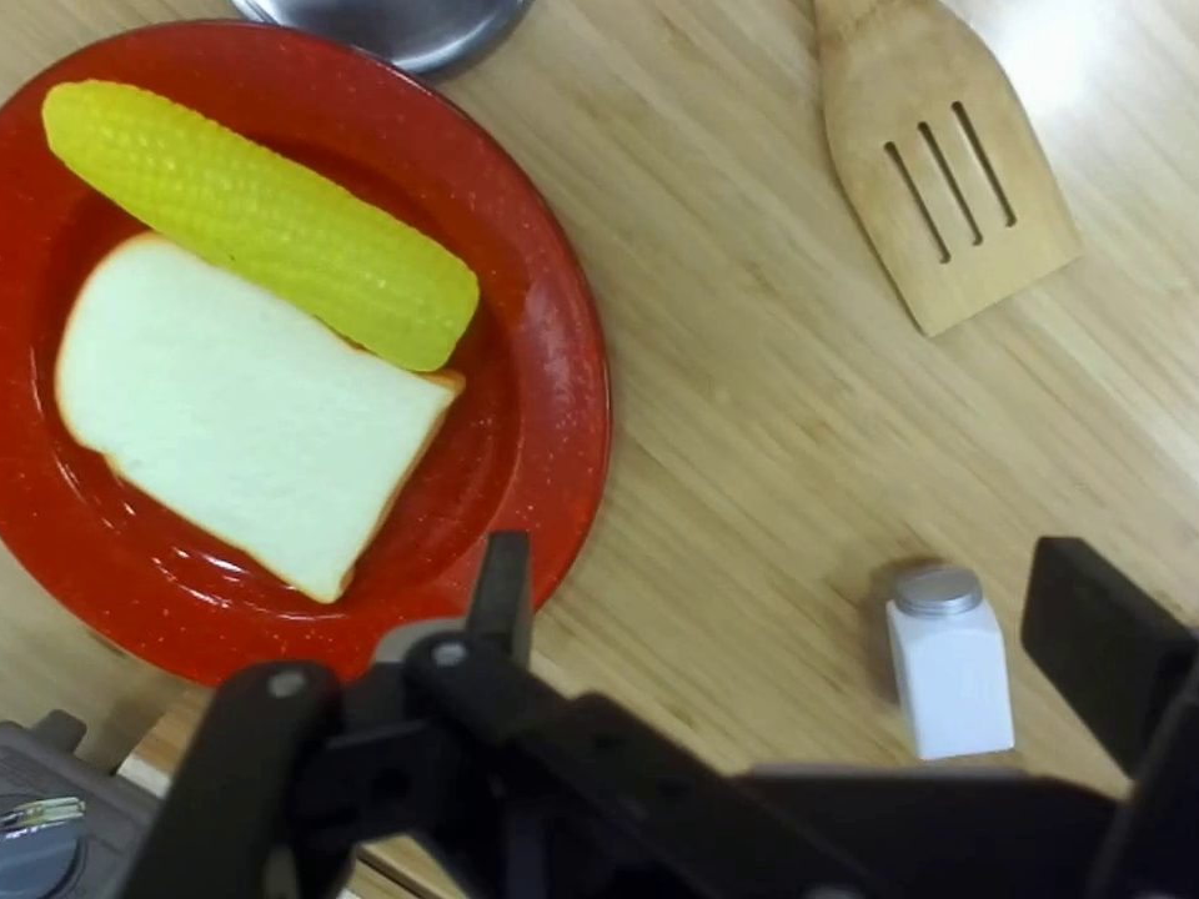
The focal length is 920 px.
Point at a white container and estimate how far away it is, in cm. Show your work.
Position in the image: (951, 672)
Endpoints: (895, 668), (1004, 654)
Apparent span = sqrt((1004 - 895)^2 + (668 - 654)^2) = 110 px
True span: about 3.9 cm
Depth = focal length * true span / apparent span = 920 * 3.9 / 110 = 32.6 cm
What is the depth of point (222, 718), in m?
0.101
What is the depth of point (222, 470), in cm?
34.5
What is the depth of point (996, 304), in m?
0.321
